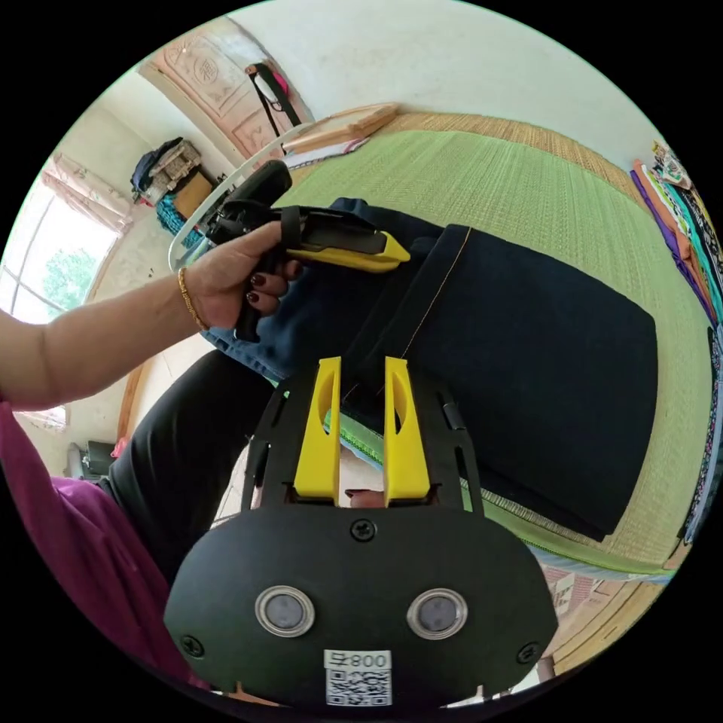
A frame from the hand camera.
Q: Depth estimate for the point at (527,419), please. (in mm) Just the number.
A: 174
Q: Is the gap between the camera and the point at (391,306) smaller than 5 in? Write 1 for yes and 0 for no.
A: 0
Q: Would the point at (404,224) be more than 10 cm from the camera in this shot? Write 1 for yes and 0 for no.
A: 1
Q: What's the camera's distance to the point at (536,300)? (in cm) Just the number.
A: 19.7
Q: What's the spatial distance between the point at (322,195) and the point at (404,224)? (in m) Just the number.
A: 0.322
